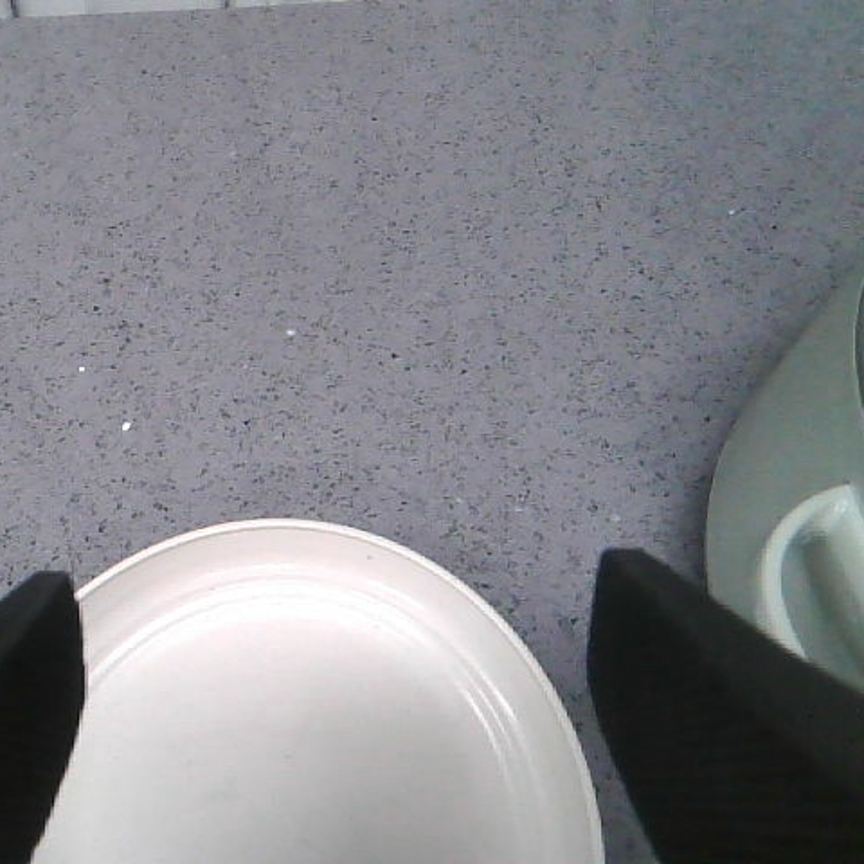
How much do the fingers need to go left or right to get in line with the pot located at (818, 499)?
right: 120 millimetres

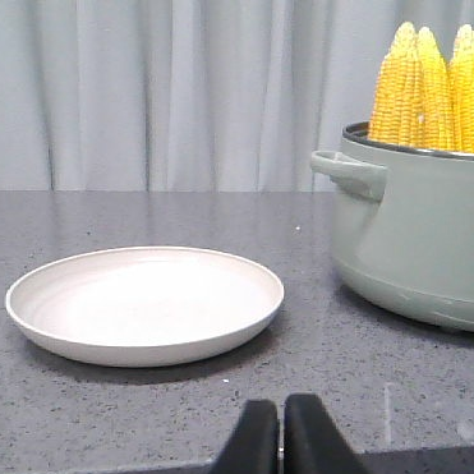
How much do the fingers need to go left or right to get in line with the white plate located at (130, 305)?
left: 105 millimetres

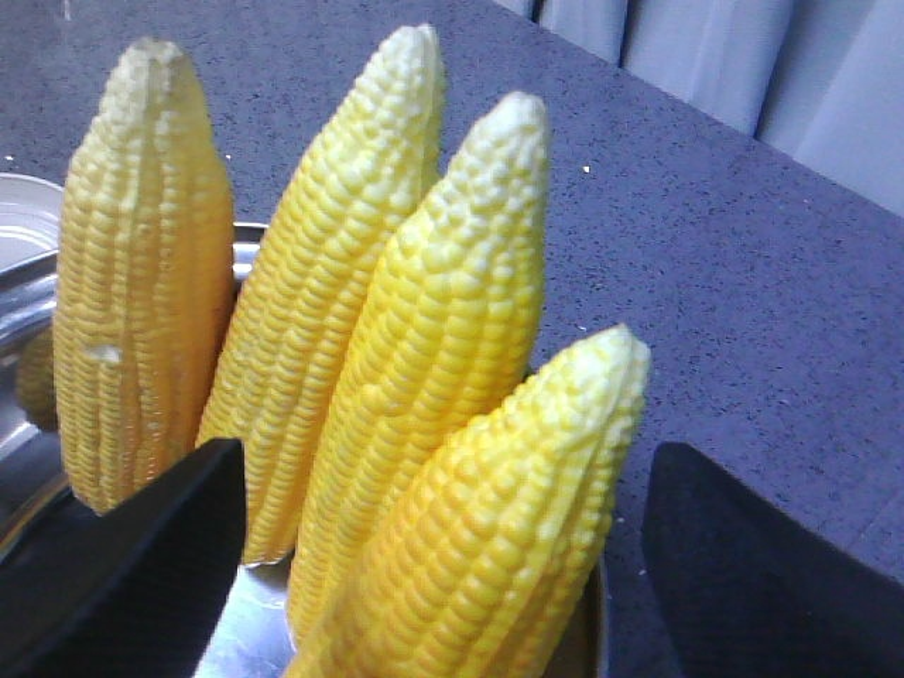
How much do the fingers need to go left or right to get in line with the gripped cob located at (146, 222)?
left: 74 millimetres

